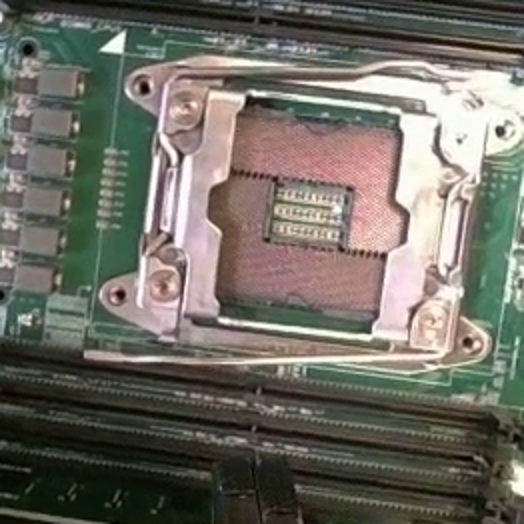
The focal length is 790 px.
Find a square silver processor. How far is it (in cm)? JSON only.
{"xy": [313, 191], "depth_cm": 20.4}
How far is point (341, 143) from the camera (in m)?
0.20
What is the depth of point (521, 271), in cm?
20.2
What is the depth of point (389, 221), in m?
0.20
